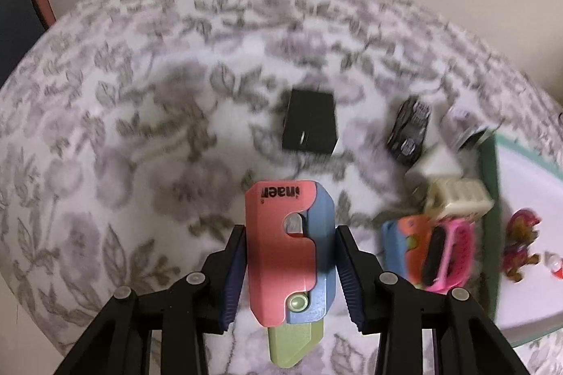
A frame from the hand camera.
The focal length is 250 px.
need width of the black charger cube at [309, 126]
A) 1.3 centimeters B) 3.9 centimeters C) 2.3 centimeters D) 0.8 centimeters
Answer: B)
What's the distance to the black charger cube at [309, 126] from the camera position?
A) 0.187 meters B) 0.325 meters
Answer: A)
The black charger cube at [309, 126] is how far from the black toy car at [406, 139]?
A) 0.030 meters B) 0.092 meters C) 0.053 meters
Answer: B)
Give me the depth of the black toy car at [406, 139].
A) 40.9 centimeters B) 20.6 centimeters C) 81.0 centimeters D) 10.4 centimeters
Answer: B)
